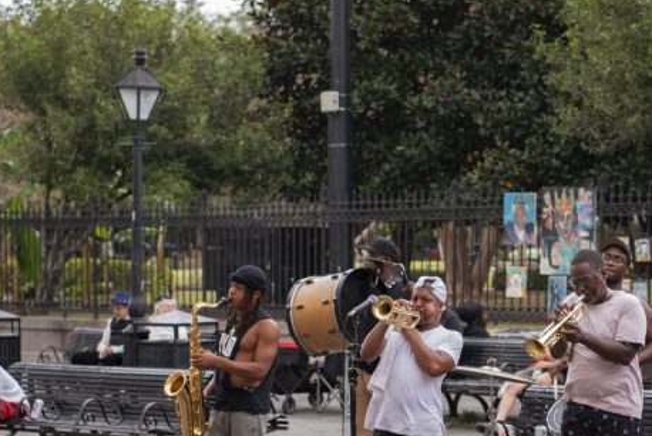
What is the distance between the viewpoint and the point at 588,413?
27.4 feet

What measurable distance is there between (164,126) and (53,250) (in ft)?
44.8

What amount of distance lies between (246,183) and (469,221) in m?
21.6

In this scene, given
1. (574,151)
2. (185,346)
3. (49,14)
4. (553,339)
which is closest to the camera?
(553,339)

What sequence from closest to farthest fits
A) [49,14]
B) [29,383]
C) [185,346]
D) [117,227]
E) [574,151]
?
[29,383] < [185,346] < [117,227] < [574,151] < [49,14]

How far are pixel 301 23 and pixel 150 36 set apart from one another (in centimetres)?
987

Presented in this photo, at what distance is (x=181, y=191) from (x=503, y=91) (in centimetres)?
1317

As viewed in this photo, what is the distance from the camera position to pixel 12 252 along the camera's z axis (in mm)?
26392

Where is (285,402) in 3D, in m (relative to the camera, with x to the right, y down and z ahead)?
(-0.43, 1.93, 16.61)

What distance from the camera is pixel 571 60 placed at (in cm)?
2576

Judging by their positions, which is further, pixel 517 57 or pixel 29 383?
pixel 517 57

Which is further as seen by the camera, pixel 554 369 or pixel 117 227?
pixel 117 227

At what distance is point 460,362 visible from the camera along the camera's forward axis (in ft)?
50.4

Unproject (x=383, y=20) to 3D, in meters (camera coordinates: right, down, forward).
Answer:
(1.02, -3.46, 28.21)

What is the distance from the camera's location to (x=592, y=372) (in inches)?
327

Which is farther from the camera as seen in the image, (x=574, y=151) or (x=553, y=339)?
(x=574, y=151)

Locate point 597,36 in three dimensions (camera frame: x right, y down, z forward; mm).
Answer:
(4261, -2850, 24984)

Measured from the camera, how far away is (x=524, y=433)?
1086 cm

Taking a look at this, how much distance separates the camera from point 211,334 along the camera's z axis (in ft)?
56.6

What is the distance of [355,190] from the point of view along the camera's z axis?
95.3ft

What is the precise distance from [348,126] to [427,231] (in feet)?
5.54

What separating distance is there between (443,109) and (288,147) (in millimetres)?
4377

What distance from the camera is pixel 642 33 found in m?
24.6
